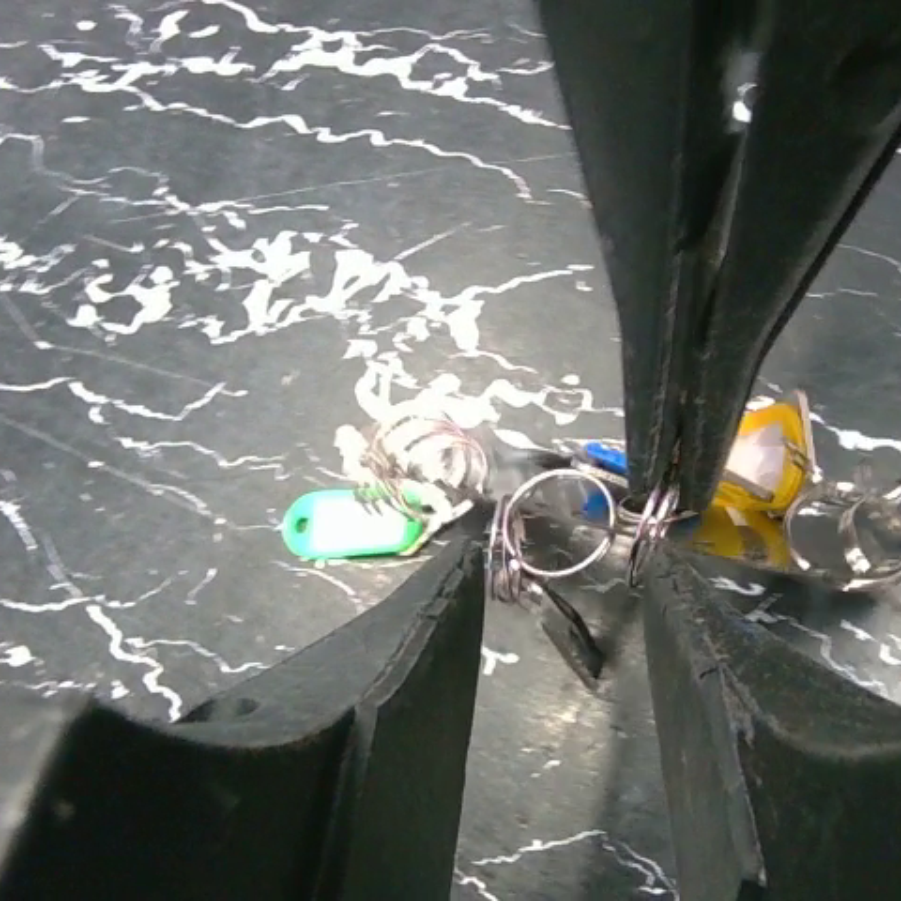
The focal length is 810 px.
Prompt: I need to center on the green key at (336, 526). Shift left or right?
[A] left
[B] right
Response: [A]

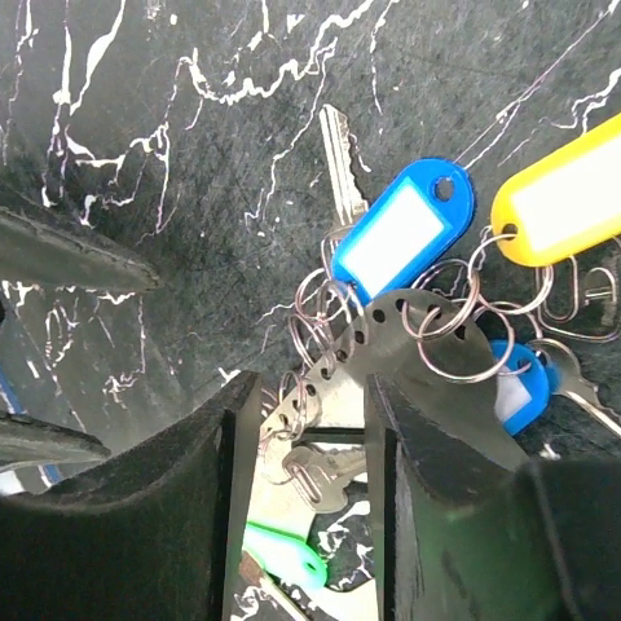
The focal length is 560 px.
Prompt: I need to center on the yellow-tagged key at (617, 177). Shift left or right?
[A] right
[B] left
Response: [A]

